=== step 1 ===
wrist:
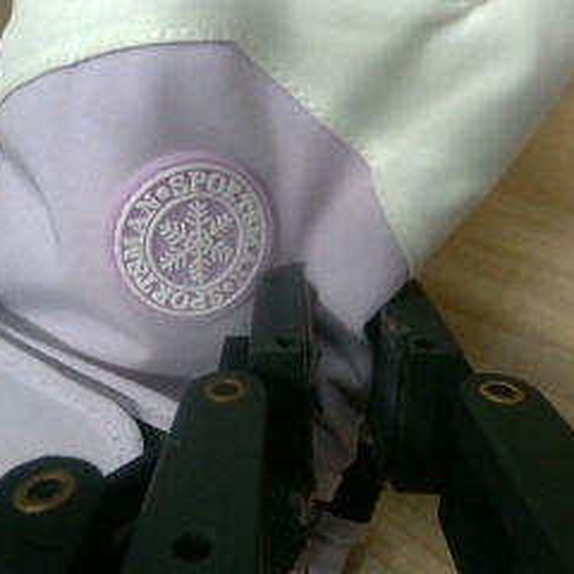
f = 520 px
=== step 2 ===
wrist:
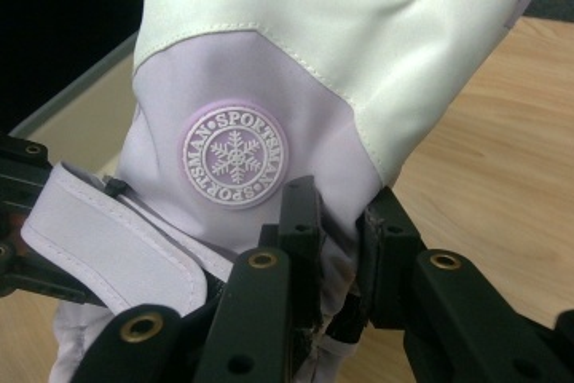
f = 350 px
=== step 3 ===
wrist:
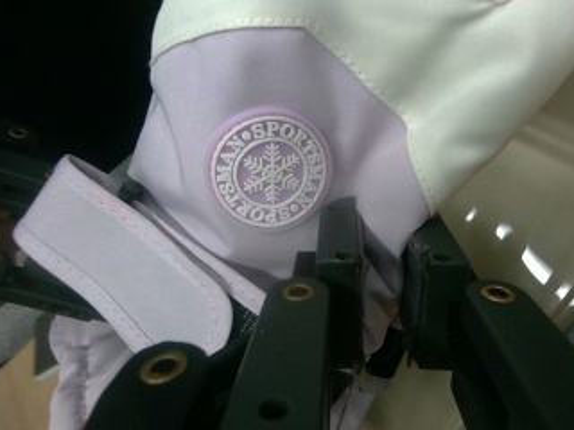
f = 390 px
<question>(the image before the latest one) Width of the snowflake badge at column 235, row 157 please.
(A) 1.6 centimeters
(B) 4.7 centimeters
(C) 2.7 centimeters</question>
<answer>(C)</answer>
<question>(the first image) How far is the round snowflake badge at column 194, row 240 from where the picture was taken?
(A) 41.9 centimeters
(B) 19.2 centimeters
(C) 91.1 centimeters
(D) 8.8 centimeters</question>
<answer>(D)</answer>
